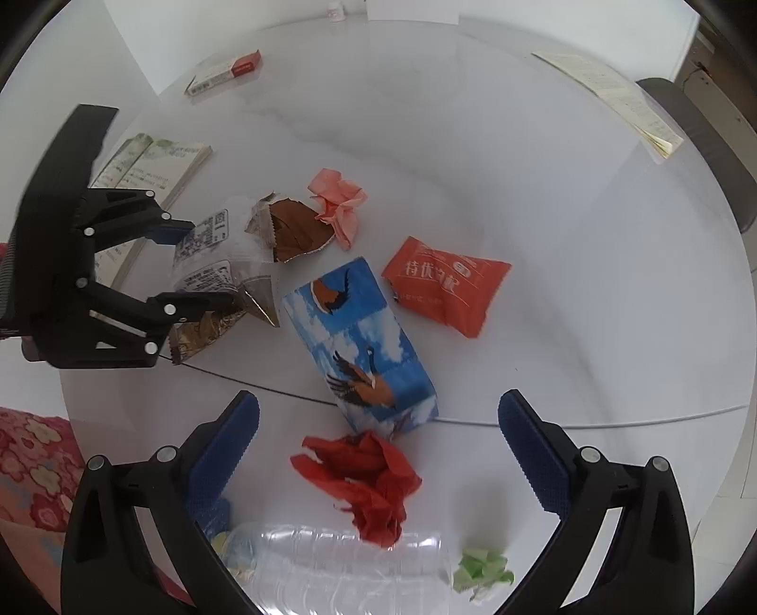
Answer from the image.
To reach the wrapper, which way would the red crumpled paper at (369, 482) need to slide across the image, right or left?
Left.
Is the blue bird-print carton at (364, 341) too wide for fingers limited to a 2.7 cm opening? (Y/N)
Y.
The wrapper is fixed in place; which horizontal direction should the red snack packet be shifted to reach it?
Left.
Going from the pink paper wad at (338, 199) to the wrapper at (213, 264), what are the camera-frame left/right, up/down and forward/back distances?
Left: 7.6 cm; down: 5.0 cm; back: 3.4 cm.
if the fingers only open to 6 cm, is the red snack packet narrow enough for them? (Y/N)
Y.
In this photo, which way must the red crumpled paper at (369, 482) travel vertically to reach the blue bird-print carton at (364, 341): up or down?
Up.
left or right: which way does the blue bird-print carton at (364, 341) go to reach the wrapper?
Left.
